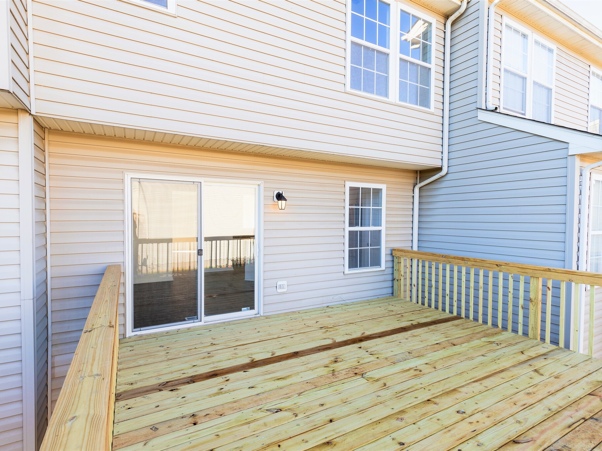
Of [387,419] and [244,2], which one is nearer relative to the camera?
[387,419]

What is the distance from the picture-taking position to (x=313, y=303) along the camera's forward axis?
485 centimetres

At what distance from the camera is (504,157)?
15.4 ft

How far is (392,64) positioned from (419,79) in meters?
0.71

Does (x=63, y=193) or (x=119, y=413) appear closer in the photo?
(x=119, y=413)

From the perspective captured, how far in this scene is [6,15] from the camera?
2.10 m

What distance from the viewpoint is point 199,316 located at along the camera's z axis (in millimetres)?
3949

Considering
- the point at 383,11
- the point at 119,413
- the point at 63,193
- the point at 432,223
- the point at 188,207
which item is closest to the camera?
the point at 119,413

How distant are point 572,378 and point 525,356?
18.0 inches

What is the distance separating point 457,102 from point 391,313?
12.3ft

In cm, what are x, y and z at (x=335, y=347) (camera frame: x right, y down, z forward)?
(38, 137, 339)

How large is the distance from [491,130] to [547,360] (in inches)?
132

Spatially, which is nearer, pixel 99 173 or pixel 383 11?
pixel 99 173

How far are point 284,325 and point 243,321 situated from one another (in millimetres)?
588

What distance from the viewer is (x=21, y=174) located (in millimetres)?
2510

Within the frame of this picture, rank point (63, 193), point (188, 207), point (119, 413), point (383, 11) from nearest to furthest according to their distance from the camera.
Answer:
point (119, 413) → point (63, 193) → point (188, 207) → point (383, 11)

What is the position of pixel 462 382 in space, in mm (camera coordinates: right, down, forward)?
(1434, 1399, 2726)

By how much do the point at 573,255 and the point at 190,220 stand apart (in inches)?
197

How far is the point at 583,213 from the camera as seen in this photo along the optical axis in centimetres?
421

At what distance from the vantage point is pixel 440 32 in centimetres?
531

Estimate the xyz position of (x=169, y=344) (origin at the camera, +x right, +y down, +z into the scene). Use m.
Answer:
(-1.50, 1.35, 3.36)

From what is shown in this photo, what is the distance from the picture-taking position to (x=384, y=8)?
4.68 meters

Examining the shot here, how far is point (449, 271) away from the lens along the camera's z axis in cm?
517
